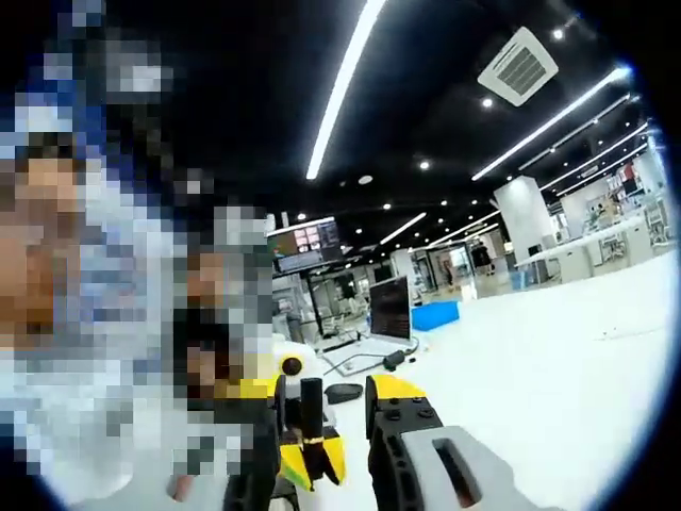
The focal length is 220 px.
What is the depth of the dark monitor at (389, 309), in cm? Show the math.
True size ≈ 23.4 cm
Edge pixels: (389, 280), (391, 340)
Apparent size = √((391 − 389)² + (340 − 280)²) = 60 px
Distance from the camera = focal length × true size / apparent size = 220 × 23.4 / 60 = 85.8 cm
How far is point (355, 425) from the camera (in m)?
0.34
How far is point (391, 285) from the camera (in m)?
0.84
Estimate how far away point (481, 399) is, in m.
0.28
